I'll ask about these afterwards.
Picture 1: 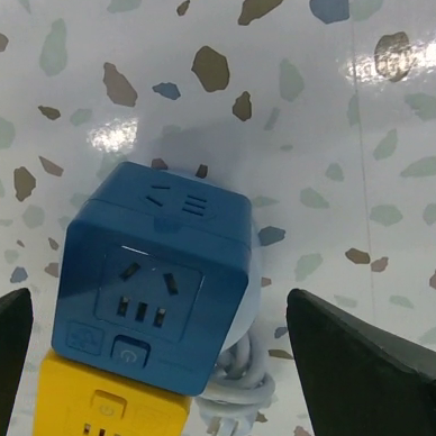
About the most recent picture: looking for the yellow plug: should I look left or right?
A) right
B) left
B
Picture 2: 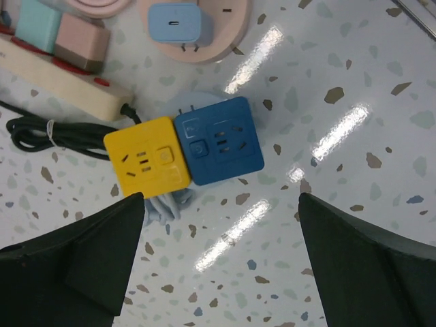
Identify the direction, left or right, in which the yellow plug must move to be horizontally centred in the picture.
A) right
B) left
A
